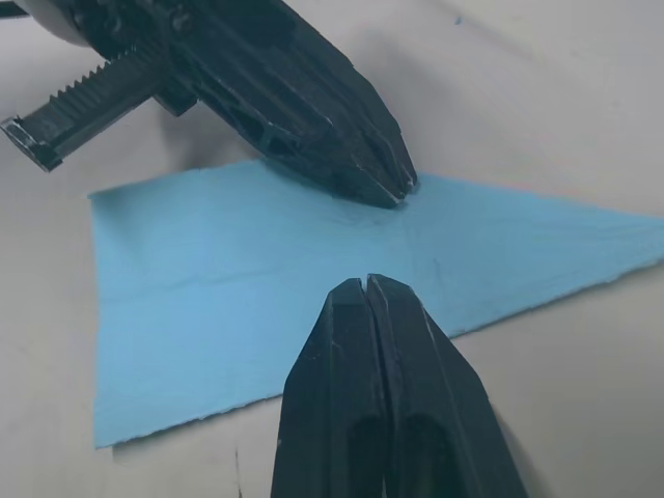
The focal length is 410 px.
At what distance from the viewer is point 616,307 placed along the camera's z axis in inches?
3.71

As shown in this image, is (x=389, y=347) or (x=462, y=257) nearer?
(x=389, y=347)

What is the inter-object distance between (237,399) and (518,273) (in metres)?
0.07

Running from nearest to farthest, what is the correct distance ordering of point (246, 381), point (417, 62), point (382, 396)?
point (382, 396) < point (246, 381) < point (417, 62)

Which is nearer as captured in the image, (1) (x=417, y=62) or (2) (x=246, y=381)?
(2) (x=246, y=381)

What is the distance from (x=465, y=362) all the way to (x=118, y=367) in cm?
8.4

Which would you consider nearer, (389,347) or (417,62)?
(389,347)

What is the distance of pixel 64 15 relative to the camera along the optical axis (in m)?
0.12

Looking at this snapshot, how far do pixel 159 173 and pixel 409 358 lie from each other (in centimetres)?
11.1

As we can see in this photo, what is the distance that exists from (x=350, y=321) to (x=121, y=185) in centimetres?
10.2

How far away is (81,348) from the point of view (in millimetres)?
107

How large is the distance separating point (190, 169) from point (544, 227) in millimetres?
110

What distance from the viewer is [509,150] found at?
0.397ft

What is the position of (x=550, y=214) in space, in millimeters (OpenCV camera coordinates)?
(58, -8, 107)

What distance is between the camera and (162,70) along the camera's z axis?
0.374 ft

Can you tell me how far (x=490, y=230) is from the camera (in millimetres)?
108

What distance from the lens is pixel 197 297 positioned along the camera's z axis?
109 millimetres

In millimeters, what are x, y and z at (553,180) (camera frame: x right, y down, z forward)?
(62, -18, 113)

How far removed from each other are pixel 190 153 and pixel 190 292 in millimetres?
55

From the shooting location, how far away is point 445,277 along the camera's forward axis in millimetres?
103

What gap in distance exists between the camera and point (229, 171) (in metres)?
0.13

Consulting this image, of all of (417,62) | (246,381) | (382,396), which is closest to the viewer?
(382,396)

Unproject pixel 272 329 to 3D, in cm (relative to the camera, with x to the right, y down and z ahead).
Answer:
(-1.5, 2.1, 10.1)
